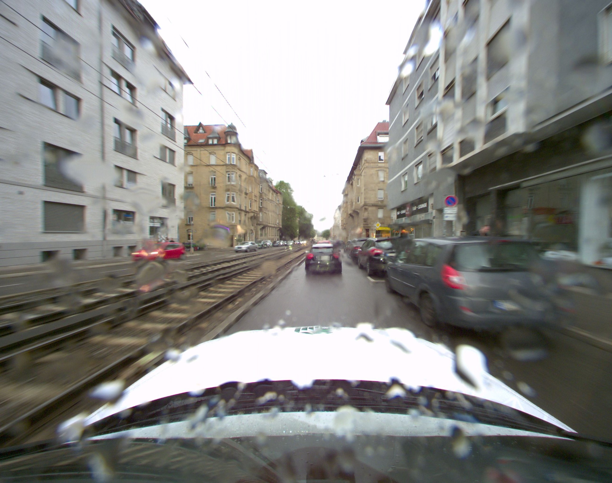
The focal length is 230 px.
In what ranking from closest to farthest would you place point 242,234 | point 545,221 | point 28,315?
point 28,315, point 545,221, point 242,234

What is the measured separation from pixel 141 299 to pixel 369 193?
37.4m

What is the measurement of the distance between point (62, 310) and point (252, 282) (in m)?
5.19

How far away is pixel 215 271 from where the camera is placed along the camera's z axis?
11.5m

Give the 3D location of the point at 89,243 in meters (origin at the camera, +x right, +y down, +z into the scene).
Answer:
(-15.19, 0.24, 15.73)

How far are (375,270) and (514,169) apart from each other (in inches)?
243

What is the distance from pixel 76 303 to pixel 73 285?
162 centimetres

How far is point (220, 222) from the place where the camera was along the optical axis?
134 ft

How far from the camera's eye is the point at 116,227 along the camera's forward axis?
712 inches

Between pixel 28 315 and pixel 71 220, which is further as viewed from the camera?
pixel 71 220

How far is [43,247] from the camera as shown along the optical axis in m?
13.2

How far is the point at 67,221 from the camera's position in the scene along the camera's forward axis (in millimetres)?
14565

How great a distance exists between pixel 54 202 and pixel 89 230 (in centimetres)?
254

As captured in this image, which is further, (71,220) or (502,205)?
(71,220)

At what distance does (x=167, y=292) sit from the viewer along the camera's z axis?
669 centimetres

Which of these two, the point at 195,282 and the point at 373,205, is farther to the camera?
the point at 373,205

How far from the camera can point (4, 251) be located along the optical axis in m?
11.5

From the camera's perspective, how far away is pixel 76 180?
14925 mm

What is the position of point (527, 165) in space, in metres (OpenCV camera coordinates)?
(7.38, -2.49, 7.79)

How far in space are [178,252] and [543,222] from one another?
67.8ft

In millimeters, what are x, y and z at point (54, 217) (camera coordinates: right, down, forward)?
(-15455, -1352, 13843)

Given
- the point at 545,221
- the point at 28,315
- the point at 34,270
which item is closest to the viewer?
the point at 28,315

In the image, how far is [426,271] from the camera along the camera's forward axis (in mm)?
4081
